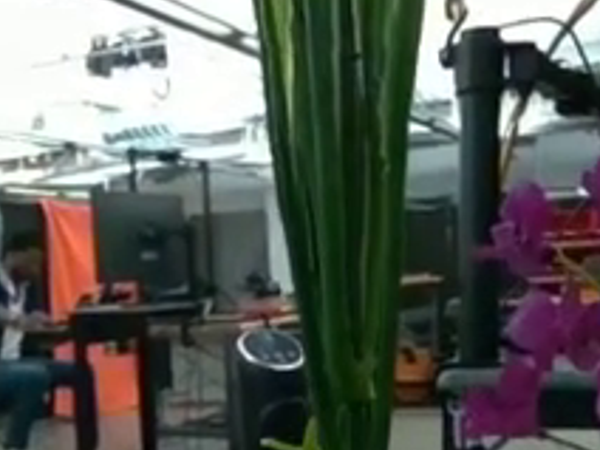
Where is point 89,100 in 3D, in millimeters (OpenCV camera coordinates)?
(-1088, -631, 4800)

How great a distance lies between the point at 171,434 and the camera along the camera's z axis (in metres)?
4.591

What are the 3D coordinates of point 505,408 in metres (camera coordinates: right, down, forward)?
(0.055, 0.049, 0.242)

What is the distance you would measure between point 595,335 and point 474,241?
86.4cm

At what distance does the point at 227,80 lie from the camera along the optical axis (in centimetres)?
479.5

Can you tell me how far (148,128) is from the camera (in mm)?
4815

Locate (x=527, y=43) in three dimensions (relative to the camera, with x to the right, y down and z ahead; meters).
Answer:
(0.262, -0.206, 1.103)

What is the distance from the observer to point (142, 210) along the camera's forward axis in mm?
4196

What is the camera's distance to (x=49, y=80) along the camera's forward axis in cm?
480.1

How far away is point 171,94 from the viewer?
15.734ft

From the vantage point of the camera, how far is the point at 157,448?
4.546m

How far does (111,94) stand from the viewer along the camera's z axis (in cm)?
481.2

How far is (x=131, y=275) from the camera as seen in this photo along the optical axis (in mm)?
4157
